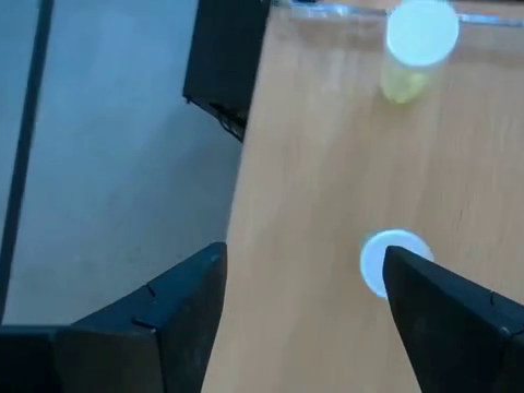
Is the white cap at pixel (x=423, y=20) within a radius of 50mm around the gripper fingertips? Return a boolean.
False

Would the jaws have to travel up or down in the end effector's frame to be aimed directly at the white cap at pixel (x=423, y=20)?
Up

